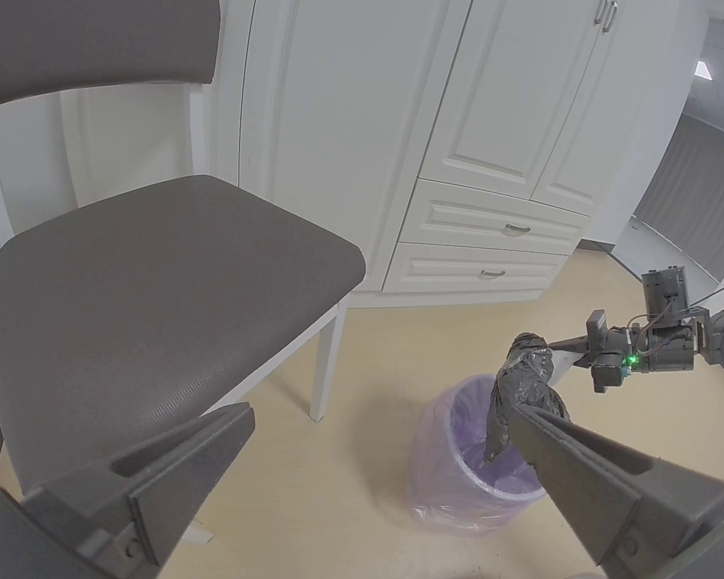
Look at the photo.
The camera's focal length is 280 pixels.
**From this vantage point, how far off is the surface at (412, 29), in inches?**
15.9in

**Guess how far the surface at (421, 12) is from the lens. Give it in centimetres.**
38.1cm

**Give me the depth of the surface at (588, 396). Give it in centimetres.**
76.1cm

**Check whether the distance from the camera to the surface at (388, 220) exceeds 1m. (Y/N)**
N

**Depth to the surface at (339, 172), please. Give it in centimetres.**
58.4cm

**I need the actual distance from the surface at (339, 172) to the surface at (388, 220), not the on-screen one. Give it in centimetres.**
18.2cm

